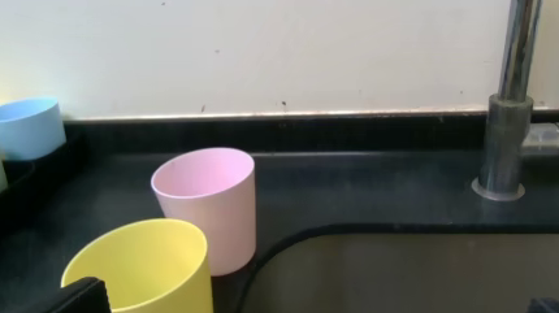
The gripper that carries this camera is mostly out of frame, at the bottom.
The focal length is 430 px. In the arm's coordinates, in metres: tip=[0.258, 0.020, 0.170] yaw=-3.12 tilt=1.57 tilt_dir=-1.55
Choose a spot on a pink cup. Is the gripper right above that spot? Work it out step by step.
Pink cup: pixel (203, 182)
Where the gripper would land: below the image
Offset right in the image: about -0.102 m
Offset up in the image: about 0.219 m
Image right, in the arm's axes = (cos(yaw), sin(yaw)) = (cos(-3.12), sin(-3.12)) = (-1.000, -0.022)
Image up, in the arm's axes = (-sin(yaw), cos(yaw)) = (0.022, -1.000)
Move = offset right * image right + offset up * image up = -0.102 * (-1.000, -0.022) + 0.219 * (0.022, -1.000) = (0.107, -0.217) m
Target = tip + move = (0.258, 0.020) + (0.107, -0.217) = (0.365, -0.197) m
Length of the move = sqrt(0.107^2 + (-0.217)^2) = 0.242 m
Lined up (within 0.02 m)? 0.242 >= 0.02, so no
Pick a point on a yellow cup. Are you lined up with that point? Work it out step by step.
Yellow cup: pixel (144, 259)
Where the gripper would land: below the image
Offset right in the image: about -0.122 m
Offset up in the image: about 0.138 m
Image right, in the arm's axes = (cos(yaw), sin(yaw)) = (cos(-3.12), sin(-3.12)) = (-1.000, -0.022)
Image up, in the arm's axes = (-sin(yaw), cos(yaw)) = (0.022, -1.000)
Move = offset right * image right + offset up * image up = -0.122 * (-1.000, -0.022) + 0.138 * (0.022, -1.000) = (0.125, -0.135) m
Target = tip + move = (0.258, 0.020) + (0.125, -0.135) = (0.383, -0.115) m
Length of the move = sqrt(0.125^2 + (-0.135)^2) = 0.184 m
Lined up (within 0.02 m)? 0.184 >= 0.02, so no
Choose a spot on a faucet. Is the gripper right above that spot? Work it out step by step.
Faucet: pixel (518, 139)
Where the gripper would land: below the image
Offset right in the image: about 0.165 m
Offset up in the image: about 0.275 m
Image right, in the arm's axes = (cos(yaw), sin(yaw)) = (cos(-3.12), sin(-3.12)) = (-1.000, -0.022)
Image up, in the arm's axes = (-sin(yaw), cos(yaw)) = (0.022, -1.000)
Move = offset right * image right + offset up * image up = 0.165 * (-1.000, -0.022) + 0.275 * (0.022, -1.000) = (-0.159, -0.279) m
Target = tip + move = (0.258, 0.020) + (-0.159, -0.279) = (0.099, -0.259) m
Length of the move = sqrt((-0.159)^2 + (-0.279)^2) = 0.321 m
Lined up (within 0.02 m)? 0.321 >= 0.02, so no
